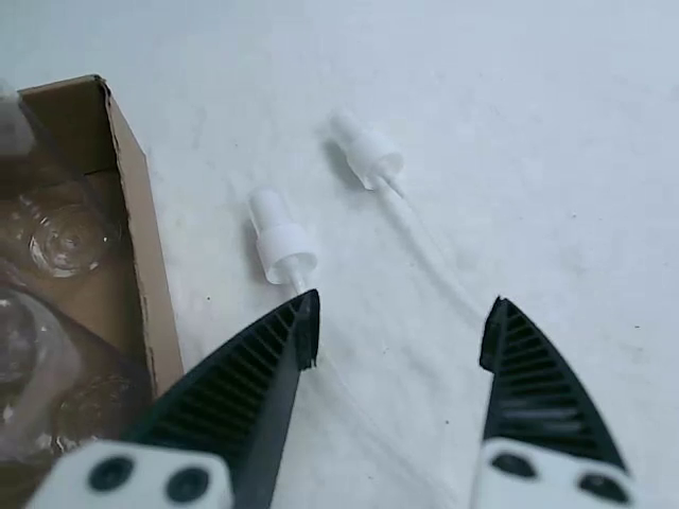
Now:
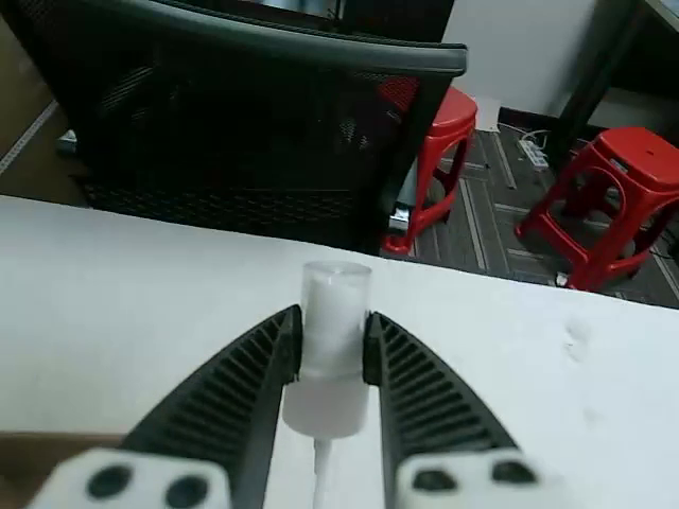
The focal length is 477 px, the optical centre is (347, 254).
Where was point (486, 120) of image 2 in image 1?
out of view
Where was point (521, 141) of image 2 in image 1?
out of view
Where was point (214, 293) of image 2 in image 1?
[95, 33]
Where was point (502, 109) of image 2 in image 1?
out of view
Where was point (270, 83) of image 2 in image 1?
out of view
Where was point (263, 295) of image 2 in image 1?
[160, 19]
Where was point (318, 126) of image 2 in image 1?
out of view
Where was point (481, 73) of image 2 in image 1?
out of view
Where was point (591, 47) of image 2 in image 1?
out of view
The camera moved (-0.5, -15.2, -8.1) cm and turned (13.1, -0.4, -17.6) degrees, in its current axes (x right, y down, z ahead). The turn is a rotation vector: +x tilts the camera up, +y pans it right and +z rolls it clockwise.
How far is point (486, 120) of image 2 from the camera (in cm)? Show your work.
Match in image 1: out of view, so can't triangulate
Depth by eye: about 224.6 cm
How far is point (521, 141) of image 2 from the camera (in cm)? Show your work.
Match in image 1: out of view, so can't triangulate
Depth by eye: about 220.3 cm
